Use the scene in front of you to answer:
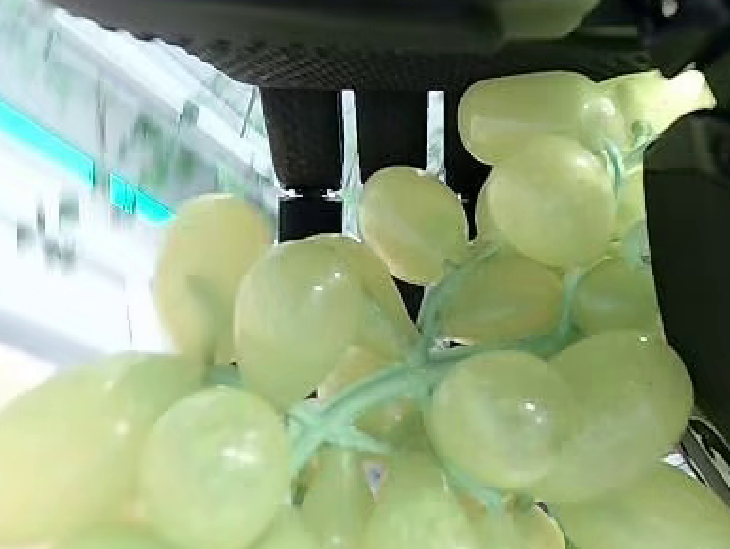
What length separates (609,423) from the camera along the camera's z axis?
0.07m

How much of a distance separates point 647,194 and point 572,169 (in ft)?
0.05

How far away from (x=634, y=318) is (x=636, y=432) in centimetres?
1.9

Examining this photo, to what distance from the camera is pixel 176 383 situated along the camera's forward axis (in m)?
0.08

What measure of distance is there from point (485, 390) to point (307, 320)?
1.00 inches

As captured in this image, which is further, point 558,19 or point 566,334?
point 566,334

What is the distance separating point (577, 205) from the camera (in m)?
0.08

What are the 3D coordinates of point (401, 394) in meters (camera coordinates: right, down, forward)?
(0.006, 0.018, 0.084)

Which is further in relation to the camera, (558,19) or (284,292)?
(284,292)

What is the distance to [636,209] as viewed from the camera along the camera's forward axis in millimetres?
83

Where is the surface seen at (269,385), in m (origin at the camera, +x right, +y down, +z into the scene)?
(-0.013, 0.015, 0.082)

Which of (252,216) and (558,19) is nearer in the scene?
(558,19)

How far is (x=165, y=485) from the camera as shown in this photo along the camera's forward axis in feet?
0.25

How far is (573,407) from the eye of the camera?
7.2 cm

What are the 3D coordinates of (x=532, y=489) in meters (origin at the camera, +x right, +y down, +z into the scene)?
(0.023, 0.029, 0.075)

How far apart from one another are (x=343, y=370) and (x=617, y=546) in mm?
45

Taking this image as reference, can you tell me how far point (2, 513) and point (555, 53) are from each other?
88 millimetres

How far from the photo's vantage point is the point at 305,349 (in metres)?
0.08

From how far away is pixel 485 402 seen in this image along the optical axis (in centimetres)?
7.2

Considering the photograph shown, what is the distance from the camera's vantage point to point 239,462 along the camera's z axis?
7.5cm
